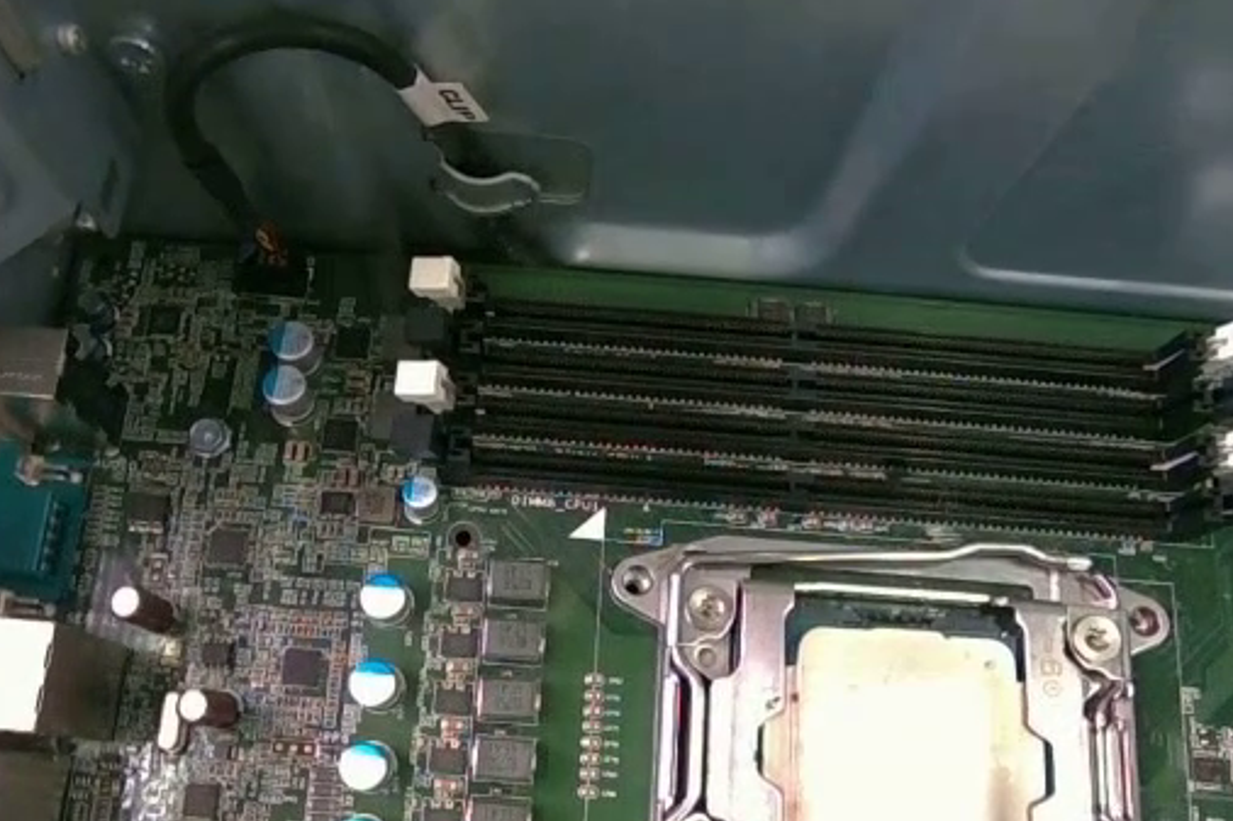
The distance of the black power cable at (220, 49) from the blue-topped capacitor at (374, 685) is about ten centimetres.
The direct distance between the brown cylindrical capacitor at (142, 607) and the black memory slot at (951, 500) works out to fifteen centimetres.
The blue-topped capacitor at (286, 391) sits eighteen centimetres from the camera.
